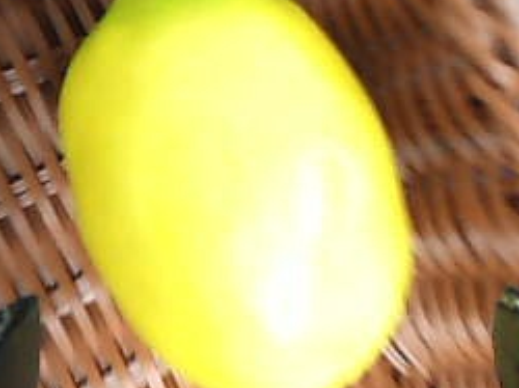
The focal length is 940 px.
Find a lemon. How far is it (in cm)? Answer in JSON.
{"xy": [237, 185], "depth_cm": 14.8}
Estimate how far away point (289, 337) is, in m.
0.15
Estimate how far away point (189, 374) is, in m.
0.16
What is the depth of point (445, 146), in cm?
17.4
